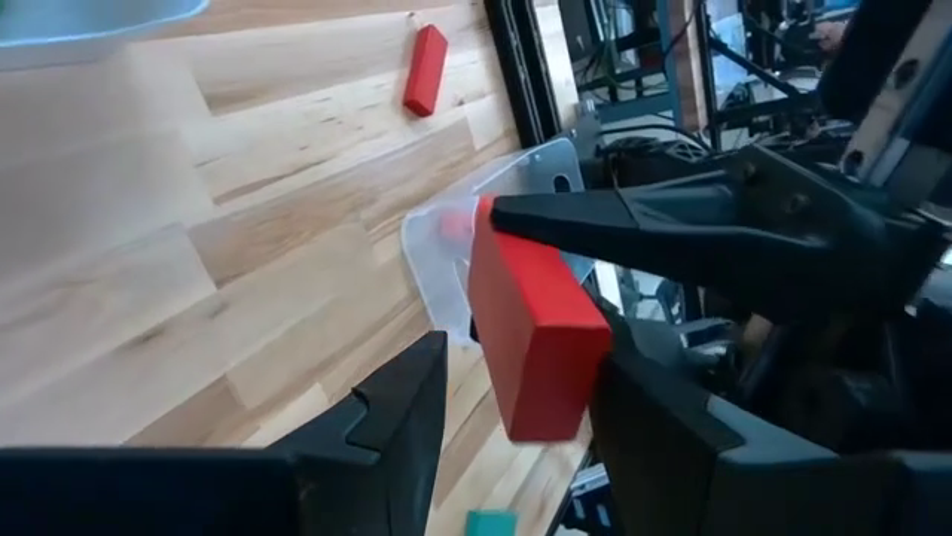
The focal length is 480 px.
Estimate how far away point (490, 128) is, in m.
0.504
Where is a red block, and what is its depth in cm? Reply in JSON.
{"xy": [543, 329], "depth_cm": 8.9}
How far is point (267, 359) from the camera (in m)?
0.301
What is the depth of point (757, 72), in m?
1.489
